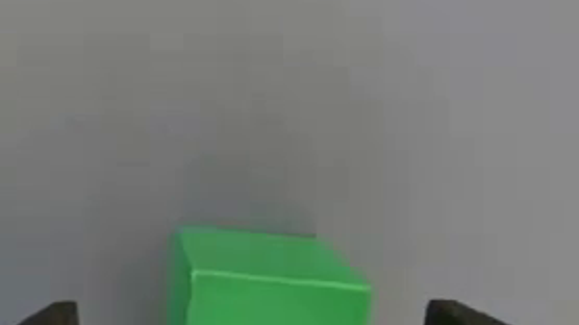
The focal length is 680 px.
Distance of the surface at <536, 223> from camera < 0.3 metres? yes
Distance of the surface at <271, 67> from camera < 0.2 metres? yes
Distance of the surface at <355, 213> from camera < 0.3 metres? yes
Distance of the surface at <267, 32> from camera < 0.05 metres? no
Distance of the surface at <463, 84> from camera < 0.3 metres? yes
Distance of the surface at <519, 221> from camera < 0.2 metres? yes
